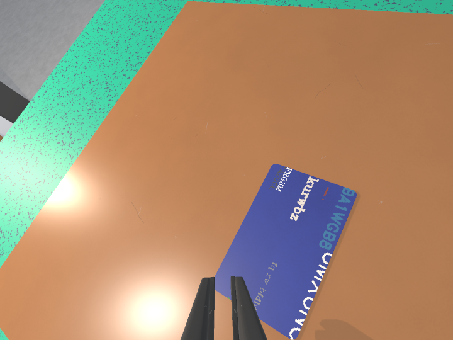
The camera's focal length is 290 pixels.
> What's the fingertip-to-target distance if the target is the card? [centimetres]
Right now, the card is 4.2 centimetres from the gripper tips.
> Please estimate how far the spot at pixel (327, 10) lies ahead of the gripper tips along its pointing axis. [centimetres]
Depth-wise, along the approach, the spot at pixel (327, 10) lies in front of the fingers by 14.4 centimetres.
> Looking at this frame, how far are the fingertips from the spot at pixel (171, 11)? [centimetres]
The spot at pixel (171, 11) is located 28.2 centimetres from the end effector's fingertips.
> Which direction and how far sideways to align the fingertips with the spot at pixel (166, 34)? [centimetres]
The horizontal offset in the image from the tool tip to the spot at pixel (166, 34) is 5.4 centimetres to the left.
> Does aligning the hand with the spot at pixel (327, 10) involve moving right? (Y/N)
Y
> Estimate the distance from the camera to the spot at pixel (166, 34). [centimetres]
The depth of the spot at pixel (166, 34) is 29.0 centimetres.
